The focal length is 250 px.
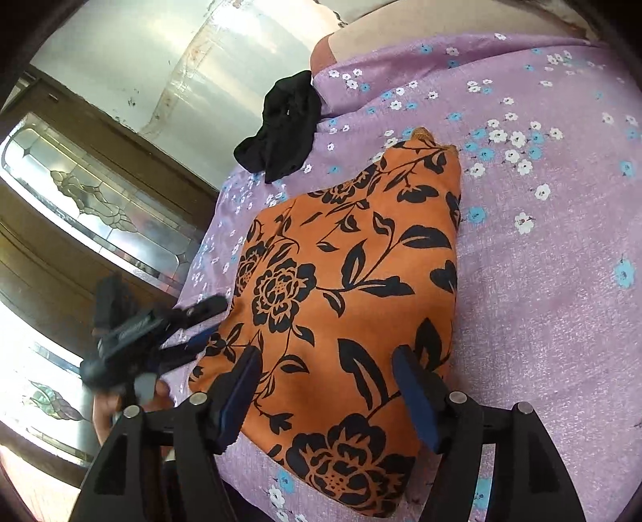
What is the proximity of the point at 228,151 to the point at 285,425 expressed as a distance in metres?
1.225

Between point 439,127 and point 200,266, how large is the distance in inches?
24.57

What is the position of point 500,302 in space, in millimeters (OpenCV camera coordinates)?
(120, 14, 139)

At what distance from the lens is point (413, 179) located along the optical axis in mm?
166

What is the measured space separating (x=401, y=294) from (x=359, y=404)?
6.4 centimetres

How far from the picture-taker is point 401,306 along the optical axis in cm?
12.9

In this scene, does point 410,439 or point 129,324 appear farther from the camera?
point 129,324

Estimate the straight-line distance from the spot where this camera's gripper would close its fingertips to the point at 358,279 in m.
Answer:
0.050

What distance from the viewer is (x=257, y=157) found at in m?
0.539

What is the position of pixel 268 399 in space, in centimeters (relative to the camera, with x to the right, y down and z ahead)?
(-4.0, 8.3, 15.7)

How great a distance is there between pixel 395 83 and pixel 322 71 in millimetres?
181

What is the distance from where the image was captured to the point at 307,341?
0.522 feet

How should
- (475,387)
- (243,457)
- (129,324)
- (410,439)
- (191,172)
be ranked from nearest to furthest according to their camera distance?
1. (410,439)
2. (475,387)
3. (129,324)
4. (243,457)
5. (191,172)

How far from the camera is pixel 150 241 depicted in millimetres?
889

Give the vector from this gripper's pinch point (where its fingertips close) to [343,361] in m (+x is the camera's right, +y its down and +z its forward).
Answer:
(0.010, 0.008, 0.006)

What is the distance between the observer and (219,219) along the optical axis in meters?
0.677

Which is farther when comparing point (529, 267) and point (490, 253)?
point (490, 253)

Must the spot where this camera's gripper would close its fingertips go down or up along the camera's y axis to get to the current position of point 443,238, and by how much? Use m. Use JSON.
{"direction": "up", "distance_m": 0.063}

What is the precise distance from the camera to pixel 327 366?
0.141 metres

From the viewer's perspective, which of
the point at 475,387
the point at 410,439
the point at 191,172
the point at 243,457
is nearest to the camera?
the point at 410,439

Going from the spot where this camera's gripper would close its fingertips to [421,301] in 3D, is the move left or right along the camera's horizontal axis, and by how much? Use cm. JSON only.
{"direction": "right", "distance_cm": 5.1}

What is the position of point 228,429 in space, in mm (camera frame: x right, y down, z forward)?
(-32, 49, 66)

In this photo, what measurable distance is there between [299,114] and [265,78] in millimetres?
403

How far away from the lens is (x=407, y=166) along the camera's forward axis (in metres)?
0.175

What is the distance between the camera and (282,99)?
562 millimetres

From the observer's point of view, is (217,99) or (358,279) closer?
(358,279)

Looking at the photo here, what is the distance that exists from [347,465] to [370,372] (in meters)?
0.054
